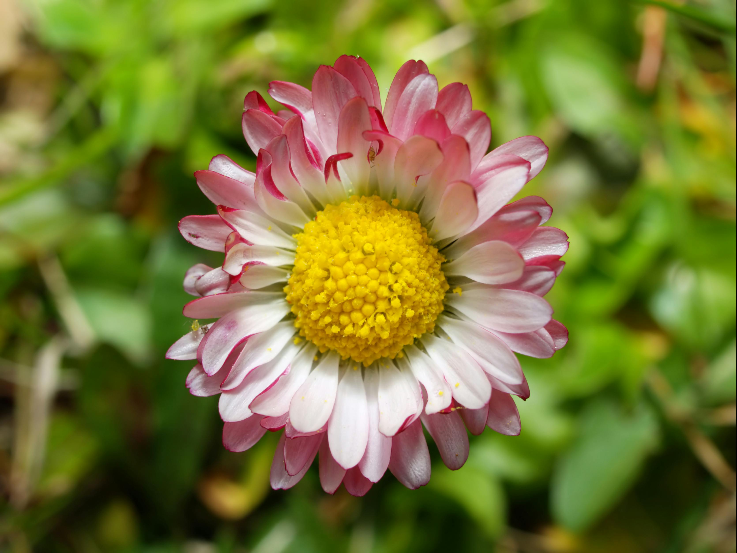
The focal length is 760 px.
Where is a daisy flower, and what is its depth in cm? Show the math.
Position in the image: (370, 276)
Endpoints: (329, 492), (411, 61)
Span in pixels = sqrt((411 - 329)^2 + (492 - 61)^2) = 439 px
Actual span: about 2.5 cm
Depth = focal length * actual span / span in pixels = 760 * 2.5 / 439 = 4.3 cm
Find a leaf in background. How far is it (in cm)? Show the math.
Position in the image: (600, 464)
Endpoints: (561, 523), (640, 405)
Span in pixels = sqrt((640 - 561)^2 + (523 - 405)^2) = 142 px
Actual span: about 1.1 cm
Depth = focal length * actual span / span in pixels = 760 * 1.1 / 142 = 5.9 cm
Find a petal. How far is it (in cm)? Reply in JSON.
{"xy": [374, 437], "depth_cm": 4.3}
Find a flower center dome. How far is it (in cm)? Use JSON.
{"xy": [365, 280], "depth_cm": 4.4}
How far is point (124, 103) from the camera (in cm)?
6.3
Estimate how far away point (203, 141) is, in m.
0.063
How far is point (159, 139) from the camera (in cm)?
6.5
